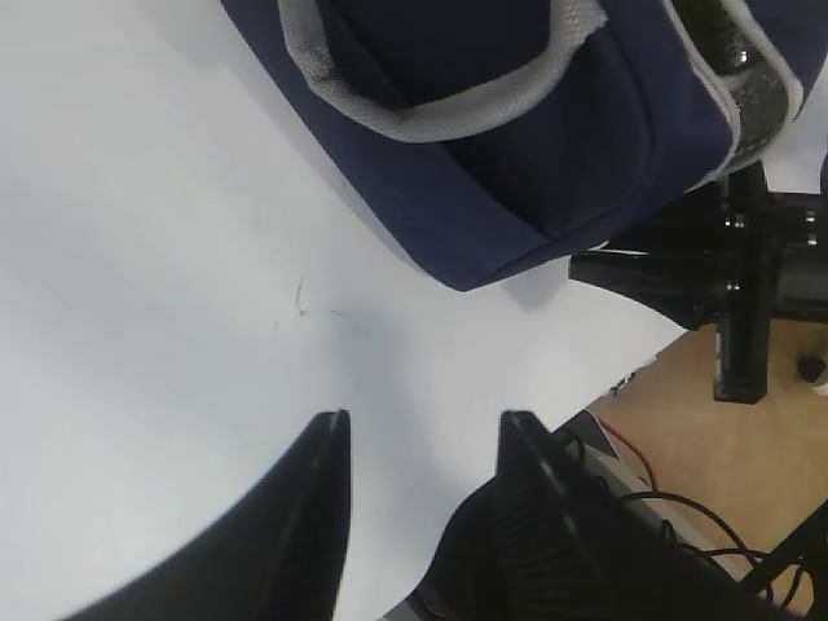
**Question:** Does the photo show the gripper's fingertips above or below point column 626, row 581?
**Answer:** Above.

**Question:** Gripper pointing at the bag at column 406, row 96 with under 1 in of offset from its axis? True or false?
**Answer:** False.

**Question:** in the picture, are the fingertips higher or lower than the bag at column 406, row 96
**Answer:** Lower.

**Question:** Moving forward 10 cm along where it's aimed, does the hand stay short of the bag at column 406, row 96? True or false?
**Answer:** True.

